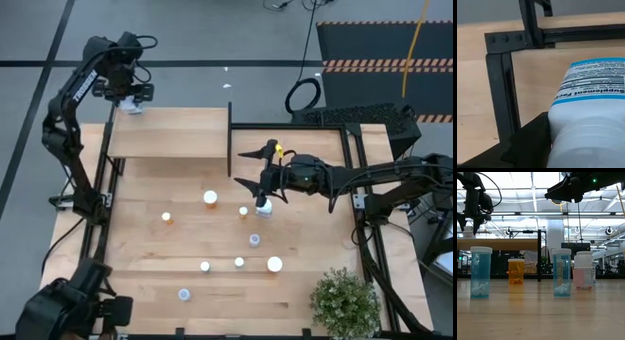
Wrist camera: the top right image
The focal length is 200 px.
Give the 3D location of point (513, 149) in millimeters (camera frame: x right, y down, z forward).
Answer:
(-8, 21, 68)

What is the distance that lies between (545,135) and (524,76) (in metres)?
0.231

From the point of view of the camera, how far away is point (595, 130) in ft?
0.223

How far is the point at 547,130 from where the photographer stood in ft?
0.291

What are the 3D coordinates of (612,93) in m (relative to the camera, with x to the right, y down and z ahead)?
(0.030, 0.004, 0.082)

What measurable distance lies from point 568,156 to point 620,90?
0.037 meters

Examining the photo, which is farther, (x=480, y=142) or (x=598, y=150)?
(x=480, y=142)

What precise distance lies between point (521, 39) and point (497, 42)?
3.6cm

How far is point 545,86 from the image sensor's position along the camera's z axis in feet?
1.011

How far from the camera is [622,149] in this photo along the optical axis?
63 millimetres

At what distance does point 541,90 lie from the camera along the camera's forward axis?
1.022 feet

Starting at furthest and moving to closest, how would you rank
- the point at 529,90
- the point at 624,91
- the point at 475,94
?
the point at 475,94, the point at 529,90, the point at 624,91

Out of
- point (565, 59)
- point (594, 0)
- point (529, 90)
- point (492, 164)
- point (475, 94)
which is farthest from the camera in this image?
point (594, 0)

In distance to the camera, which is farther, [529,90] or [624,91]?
[529,90]

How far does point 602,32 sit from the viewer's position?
0.272 metres

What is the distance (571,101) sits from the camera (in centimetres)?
8.6

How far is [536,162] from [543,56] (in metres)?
0.229

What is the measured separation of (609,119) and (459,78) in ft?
1.032

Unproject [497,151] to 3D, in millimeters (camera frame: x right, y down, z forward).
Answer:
(-13, 22, 68)

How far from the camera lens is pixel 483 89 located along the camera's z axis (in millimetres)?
336

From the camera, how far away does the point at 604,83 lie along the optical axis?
0.090 m

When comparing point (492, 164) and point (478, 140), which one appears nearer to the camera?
point (492, 164)
